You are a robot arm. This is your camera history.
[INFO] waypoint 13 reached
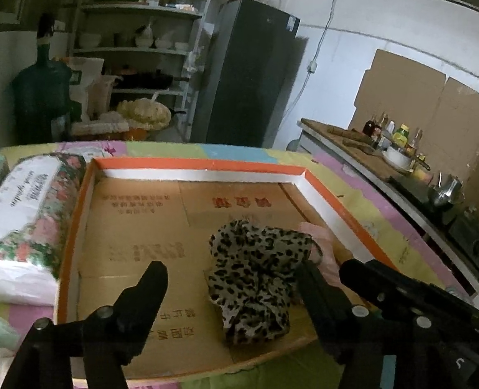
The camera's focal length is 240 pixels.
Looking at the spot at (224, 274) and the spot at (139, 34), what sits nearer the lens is the spot at (224, 274).
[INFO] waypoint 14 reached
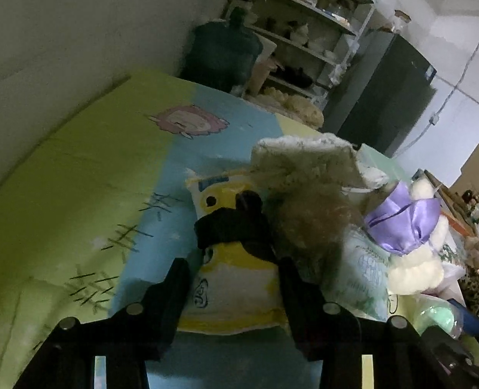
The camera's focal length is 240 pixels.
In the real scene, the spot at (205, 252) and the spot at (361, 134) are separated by 210.4 cm, point to point.
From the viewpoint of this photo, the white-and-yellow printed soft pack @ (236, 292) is 9.7 cm away.
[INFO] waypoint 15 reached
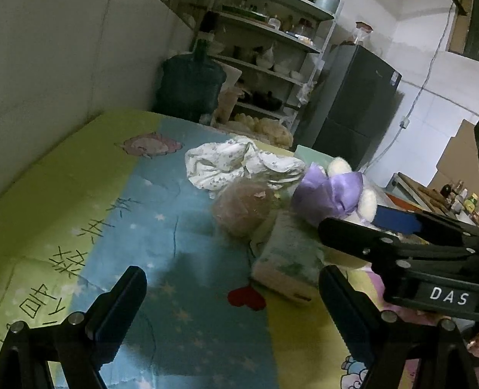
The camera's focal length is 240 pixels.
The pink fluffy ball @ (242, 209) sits 18.0 cm from the camera.
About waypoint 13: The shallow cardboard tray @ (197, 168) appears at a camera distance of 28.5 cm.
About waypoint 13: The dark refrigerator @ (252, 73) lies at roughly 173.2 cm from the camera.
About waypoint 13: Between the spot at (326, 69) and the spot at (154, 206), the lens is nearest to the spot at (154, 206).
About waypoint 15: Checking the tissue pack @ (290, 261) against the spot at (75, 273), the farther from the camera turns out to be the tissue pack @ (290, 261).
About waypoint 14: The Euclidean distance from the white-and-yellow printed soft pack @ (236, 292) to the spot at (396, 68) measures 206.6 cm.
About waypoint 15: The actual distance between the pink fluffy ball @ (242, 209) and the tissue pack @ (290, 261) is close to 5.3 cm.
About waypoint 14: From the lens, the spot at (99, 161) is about 16.0 cm away.
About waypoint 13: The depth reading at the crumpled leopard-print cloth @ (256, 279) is 16.4 cm.
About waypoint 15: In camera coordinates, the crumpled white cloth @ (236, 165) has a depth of 18.6 cm.
